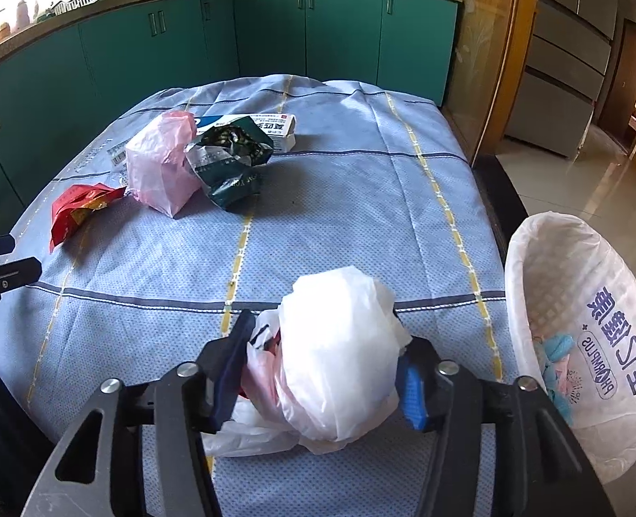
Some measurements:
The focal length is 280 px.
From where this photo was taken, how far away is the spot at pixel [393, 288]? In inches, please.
Depth: 6.8 inches.
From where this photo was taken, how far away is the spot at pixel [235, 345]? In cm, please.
It's about 9.4 centimeters away.
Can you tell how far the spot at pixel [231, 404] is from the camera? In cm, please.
8.0 centimeters or so.
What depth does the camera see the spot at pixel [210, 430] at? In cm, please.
The spot at pixel [210, 430] sits about 6.5 centimeters away.
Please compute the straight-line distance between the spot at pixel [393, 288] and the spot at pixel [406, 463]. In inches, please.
4.1 inches or so.
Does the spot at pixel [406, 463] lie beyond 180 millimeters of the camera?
nope
